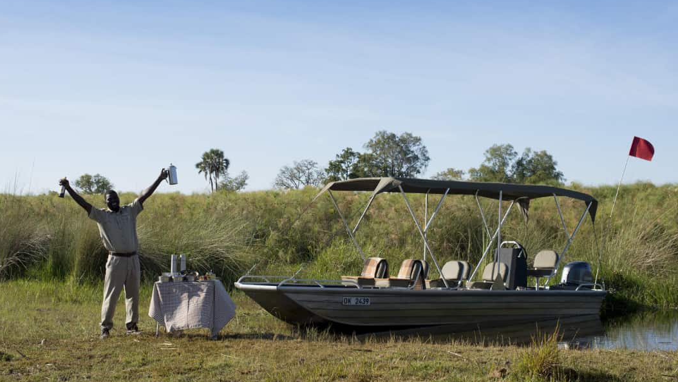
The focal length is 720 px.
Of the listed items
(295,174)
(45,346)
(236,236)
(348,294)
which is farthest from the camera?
(295,174)

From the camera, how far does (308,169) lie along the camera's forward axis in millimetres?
62133

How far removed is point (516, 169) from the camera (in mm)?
65853

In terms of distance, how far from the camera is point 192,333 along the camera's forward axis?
10385 millimetres

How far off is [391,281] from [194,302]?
3.84m

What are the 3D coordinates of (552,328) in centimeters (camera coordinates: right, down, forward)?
(406, 260, 1370)

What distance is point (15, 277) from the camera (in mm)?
16443

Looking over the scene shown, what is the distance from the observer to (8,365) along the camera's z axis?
7722 mm

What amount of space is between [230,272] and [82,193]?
44.9 feet

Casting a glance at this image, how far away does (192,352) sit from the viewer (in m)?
8.76

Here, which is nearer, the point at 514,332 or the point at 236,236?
the point at 514,332

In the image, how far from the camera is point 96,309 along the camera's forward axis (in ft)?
43.1

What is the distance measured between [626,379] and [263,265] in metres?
13.9

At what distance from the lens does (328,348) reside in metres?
9.25

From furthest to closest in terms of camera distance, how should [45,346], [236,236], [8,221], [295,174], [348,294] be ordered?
[295,174] → [236,236] → [8,221] → [348,294] → [45,346]

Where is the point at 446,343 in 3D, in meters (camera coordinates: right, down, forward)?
(1.56, 2.21, 10.46)

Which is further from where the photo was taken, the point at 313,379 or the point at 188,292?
the point at 188,292

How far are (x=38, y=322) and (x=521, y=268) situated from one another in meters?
8.52

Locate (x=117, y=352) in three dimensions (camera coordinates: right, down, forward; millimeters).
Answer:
(-2655, 1930, 8615)

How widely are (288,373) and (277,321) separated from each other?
5242mm

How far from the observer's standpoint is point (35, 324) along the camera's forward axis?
1084 centimetres

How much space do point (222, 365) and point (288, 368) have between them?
30.4 inches

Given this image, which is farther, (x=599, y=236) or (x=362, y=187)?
(x=599, y=236)
